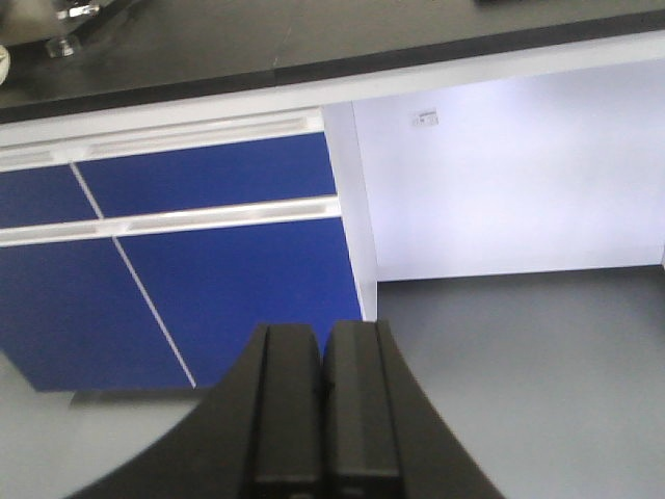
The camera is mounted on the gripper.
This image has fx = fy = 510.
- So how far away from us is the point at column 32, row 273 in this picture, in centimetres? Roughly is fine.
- 94 centimetres.
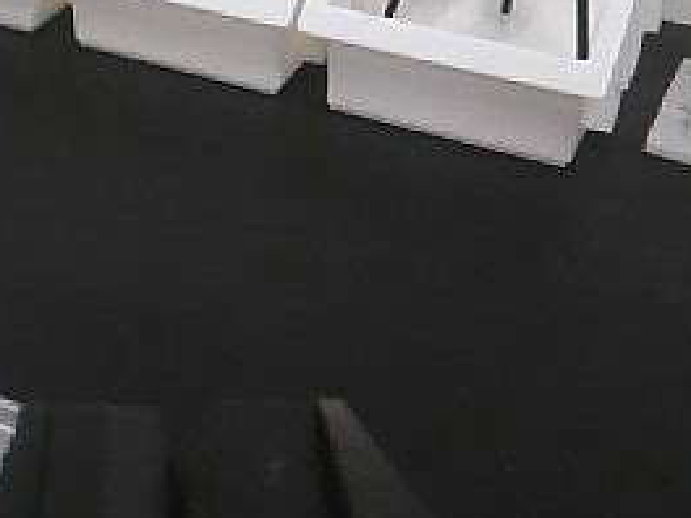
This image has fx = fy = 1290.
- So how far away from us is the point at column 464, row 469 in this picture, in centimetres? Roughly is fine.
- 49 centimetres.
